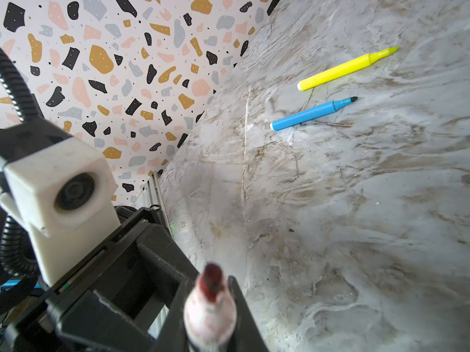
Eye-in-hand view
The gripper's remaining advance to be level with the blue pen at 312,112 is 23.0 centimetres.
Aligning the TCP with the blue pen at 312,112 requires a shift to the right.
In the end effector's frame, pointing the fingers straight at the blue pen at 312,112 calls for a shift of 15.4 centimetres right and 3.3 centimetres up.
